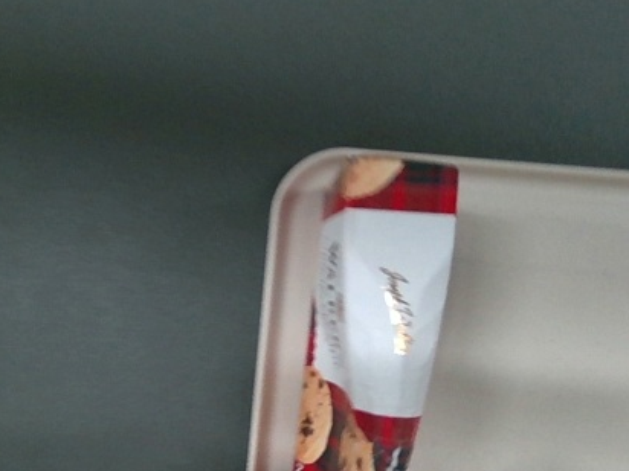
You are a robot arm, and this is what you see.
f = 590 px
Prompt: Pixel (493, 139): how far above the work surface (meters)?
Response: 0.000 m.

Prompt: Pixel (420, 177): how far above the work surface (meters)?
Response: 0.084 m.

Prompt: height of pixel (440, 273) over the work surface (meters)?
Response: 0.089 m.

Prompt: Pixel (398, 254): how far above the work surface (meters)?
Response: 0.088 m.

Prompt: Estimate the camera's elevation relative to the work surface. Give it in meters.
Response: 0.296 m.

